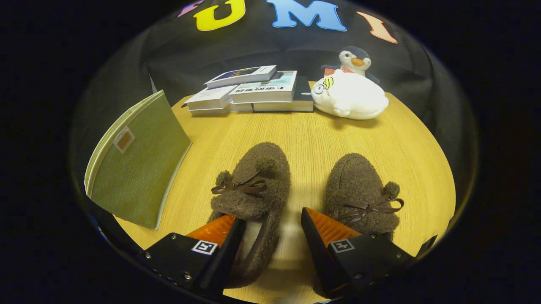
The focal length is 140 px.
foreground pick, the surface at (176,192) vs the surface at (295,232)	The surface at (295,232).
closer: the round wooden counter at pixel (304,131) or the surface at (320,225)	The surface at (320,225).
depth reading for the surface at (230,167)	23.7 cm.
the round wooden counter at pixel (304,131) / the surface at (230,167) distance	16.7 cm.
